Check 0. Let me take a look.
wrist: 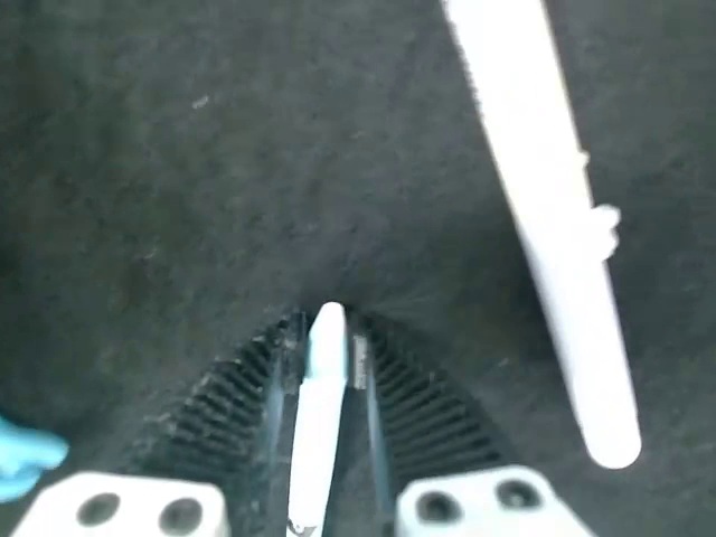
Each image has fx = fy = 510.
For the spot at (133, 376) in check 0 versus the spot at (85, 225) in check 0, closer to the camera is the spot at (85, 225) in check 0.
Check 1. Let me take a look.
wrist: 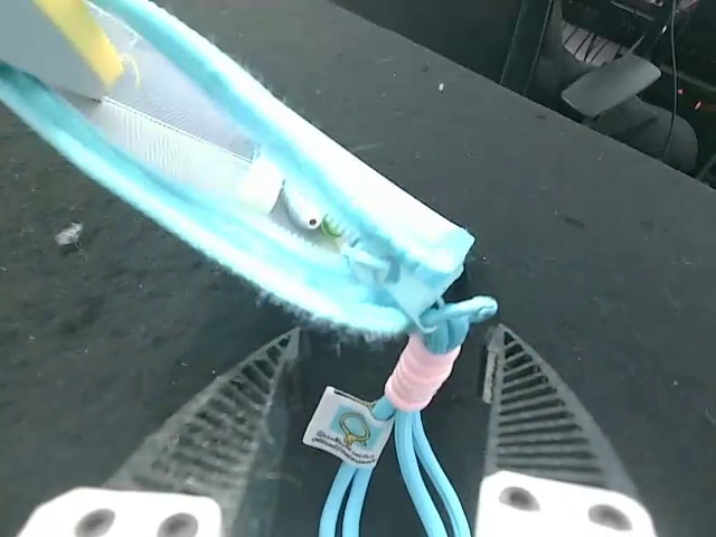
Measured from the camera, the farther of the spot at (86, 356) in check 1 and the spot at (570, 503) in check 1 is the spot at (86, 356) in check 1.
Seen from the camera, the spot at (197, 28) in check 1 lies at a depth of 0.39 m.
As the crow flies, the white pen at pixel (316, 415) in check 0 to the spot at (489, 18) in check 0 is 0.10 m.
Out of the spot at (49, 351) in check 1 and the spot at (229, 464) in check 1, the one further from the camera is the spot at (49, 351) in check 1.
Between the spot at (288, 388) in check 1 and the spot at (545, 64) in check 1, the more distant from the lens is the spot at (545, 64) in check 1.
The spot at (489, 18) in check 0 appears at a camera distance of 0.09 m.
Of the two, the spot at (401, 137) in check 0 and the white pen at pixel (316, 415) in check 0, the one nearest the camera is the spot at (401, 137) in check 0.
